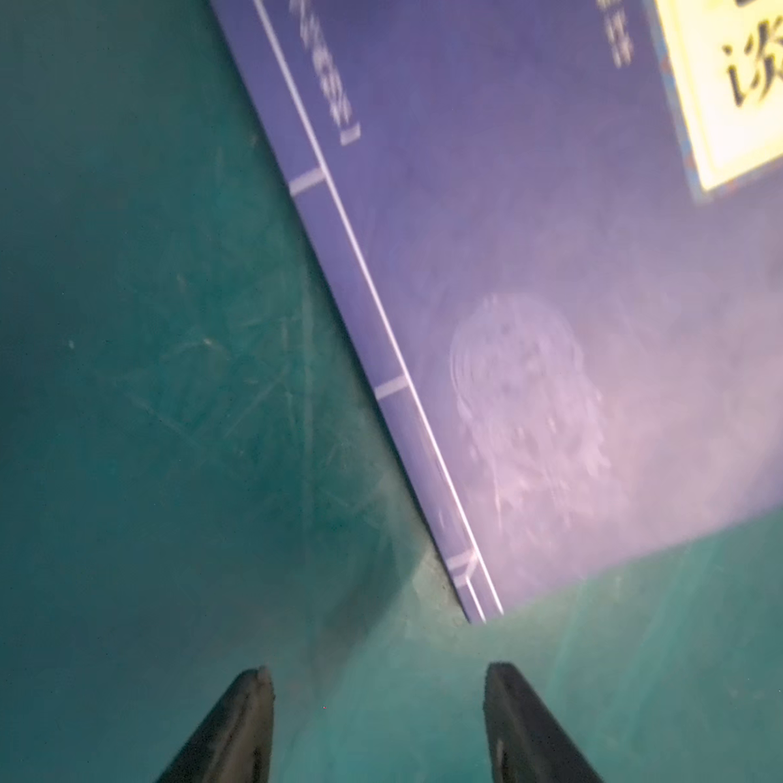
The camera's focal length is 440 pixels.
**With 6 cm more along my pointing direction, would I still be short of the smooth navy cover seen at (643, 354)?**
No

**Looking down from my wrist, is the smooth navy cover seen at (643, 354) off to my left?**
No

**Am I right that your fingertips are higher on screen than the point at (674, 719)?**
Yes

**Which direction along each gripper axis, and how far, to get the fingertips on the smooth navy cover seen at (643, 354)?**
Right 6.6 cm, up 4.7 cm and forward 4.2 cm

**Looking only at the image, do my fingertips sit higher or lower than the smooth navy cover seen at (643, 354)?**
Lower

